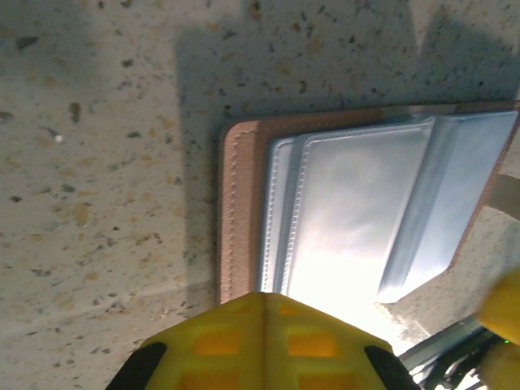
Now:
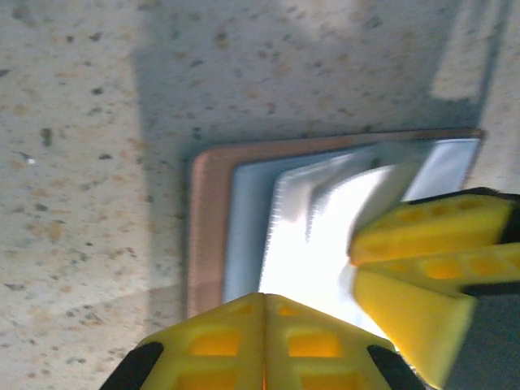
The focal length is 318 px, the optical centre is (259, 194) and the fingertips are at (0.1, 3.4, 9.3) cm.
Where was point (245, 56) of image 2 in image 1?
[279, 28]
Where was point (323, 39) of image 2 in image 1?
[359, 11]
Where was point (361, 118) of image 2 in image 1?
[391, 98]
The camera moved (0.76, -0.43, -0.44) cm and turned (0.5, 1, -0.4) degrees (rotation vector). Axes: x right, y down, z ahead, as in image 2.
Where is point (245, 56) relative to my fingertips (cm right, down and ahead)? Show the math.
Same point in image 1: (279, 28)
Lens distortion: small
With the camera's turn undone = (279, 28) rotated by (-0.5, -1, 0.4) degrees = (274, 32)
Parallax in x = 274 - 245 = 29 px
Pixels from centre = 274 - 259 = 15 px
Depth = (focal length × move right - pixels from centre × move ahead) / parallax = (318 × 0.76 - 15 × (-0.44)) / 29 = (241.68 - (-6.6)) / 29 = 248.28 / 29 = 8.6 cm
Right of the camera = (x - centre x) × depth / focal length = (245 - 259) × 8.6 / 318 = -0.4 cm
Down from the camera = (y - centre y) × depth / focal length = (56 - 194) × 8.6 / 318 = -3.7 cm
From the fingertips = (right, down, depth) - fingertips = (-0.4, -3.7, 8.6) - (0.1, 3.4, 9.3) = (-0.5, -7.1, -0.7) cm
Between the fingers? no
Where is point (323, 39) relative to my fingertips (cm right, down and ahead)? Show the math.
Same point in image 1: (359, 11)
Lens distortion: small
With the camera's turn undone = (359, 11) rotated by (-0.5, -1, 0.4) degrees = (354, 16)
Parallax in x = 354 - 323 = 31 px
Pixels from centre = 354 - 259 = 95 px
Depth = (focal length × move right - pixels from centre × move ahead) / parallax = (318 × 0.76 - 95 × (-0.44)) / 31 = (241.68 - (-41.8)) / 31 = 283.48 / 31 = 9.1 cm
Right of the camera = (x - centre x) × depth / focal length = (323 - 259) × 9.1 / 318 = 1.8 cm
Down from the camera = (y - centre y) × depth / focal length = (39 - 194) × 9.1 / 318 = -4.4 cm
From the fingertips = (right, down, depth) - fingertips = (1.8, -4.4, 9.1) - (0.1, 3.4, 9.3) = (1.7, -7.8, -0.2) cm
Between the fingers? no
